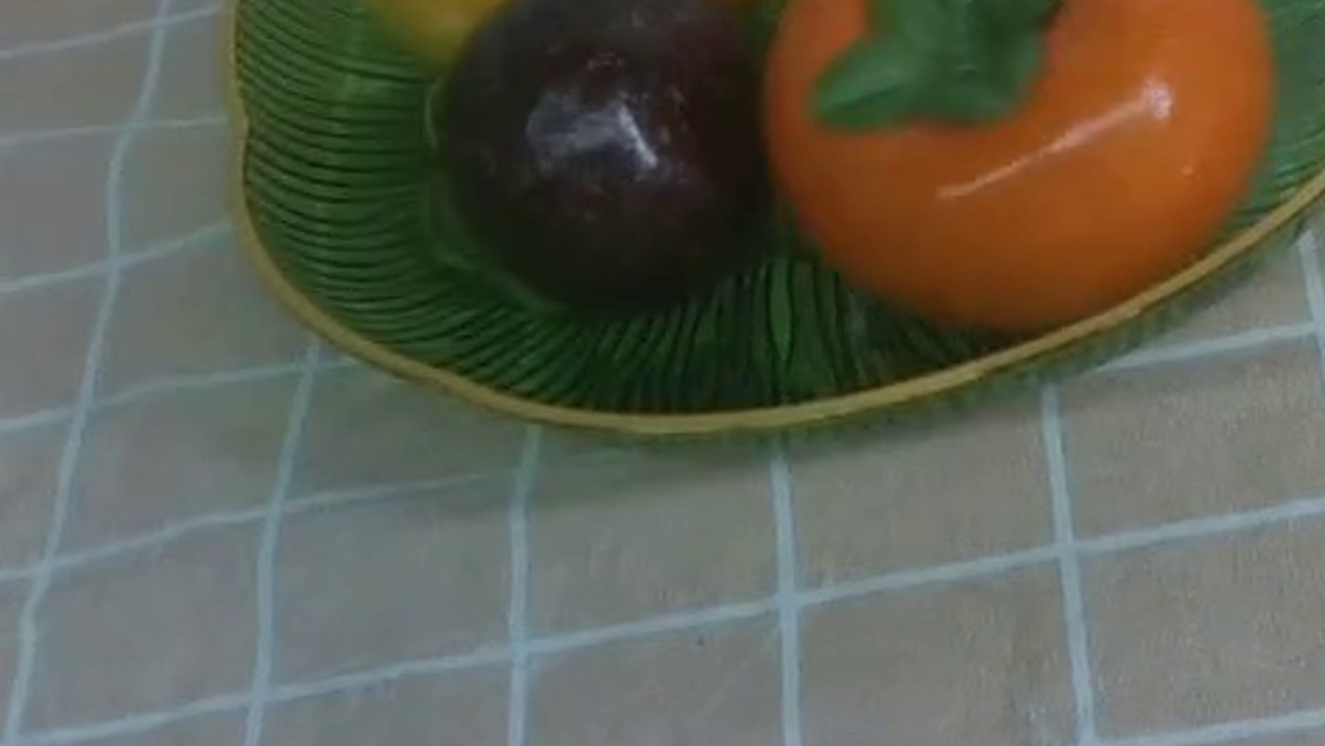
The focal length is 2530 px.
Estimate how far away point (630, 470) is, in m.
0.46
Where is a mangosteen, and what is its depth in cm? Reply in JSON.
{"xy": [596, 121], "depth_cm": 42.9}
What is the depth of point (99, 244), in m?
0.54
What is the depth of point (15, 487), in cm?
49.7
